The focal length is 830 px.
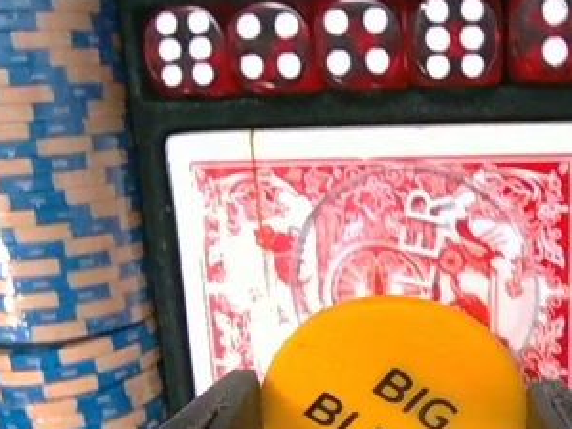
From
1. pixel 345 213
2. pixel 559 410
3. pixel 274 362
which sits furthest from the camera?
pixel 345 213

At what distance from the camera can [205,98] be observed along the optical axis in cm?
18.0

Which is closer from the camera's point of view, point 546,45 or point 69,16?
point 546,45

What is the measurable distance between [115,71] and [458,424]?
0.322ft

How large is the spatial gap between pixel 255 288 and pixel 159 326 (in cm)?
2.6

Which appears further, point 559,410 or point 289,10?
point 289,10

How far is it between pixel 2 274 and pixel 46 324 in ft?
0.042

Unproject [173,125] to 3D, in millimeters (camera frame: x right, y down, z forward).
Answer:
(-22, -18, 182)

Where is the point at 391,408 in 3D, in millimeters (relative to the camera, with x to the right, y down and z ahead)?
(19, 35, 145)

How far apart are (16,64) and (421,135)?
0.077 metres

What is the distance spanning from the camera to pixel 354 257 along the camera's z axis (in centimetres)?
17.1

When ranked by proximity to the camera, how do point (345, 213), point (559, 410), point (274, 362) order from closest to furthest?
point (559, 410) → point (274, 362) → point (345, 213)

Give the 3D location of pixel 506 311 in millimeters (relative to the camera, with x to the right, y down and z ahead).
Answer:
(44, 19, 162)

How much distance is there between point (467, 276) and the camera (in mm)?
163

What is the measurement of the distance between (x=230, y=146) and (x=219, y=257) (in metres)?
0.024

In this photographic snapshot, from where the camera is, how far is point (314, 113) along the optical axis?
0.174 meters

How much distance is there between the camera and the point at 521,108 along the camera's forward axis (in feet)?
0.519

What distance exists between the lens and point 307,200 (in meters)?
0.173

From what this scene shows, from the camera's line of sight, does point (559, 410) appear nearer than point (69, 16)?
Yes

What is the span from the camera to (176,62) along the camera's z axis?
175mm

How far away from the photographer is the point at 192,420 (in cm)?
11.9

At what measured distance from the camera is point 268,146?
174 millimetres
